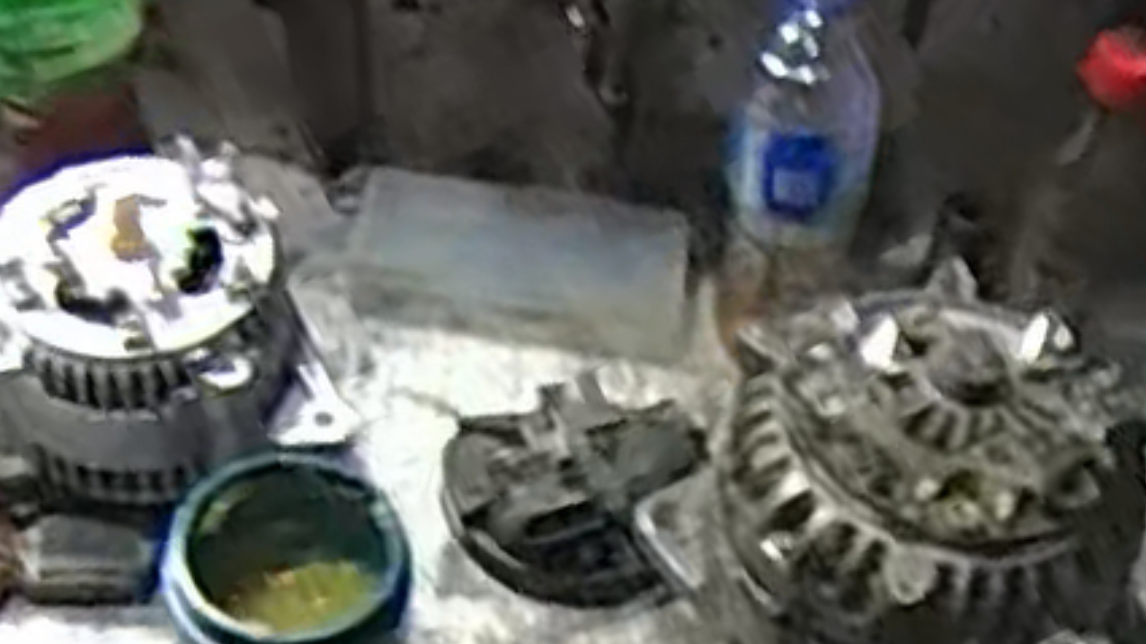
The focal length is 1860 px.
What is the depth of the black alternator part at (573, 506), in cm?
80.6
